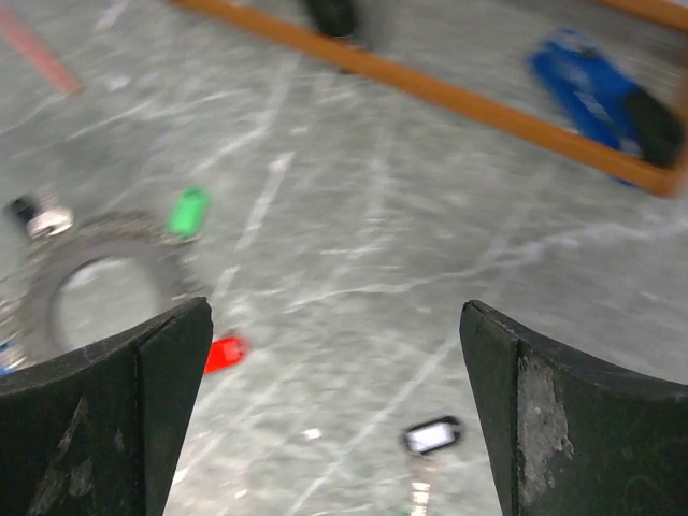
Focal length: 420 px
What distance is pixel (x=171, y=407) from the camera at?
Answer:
The camera is 4.5 inches from pixel (x=171, y=407).
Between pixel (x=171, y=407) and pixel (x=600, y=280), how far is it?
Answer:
The distance is about 14.0 inches.
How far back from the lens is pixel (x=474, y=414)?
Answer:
About 13.0 inches.
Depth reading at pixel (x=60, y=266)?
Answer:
Looks like 14.0 inches.
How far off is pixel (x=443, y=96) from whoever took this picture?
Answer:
Roughly 14.7 inches.
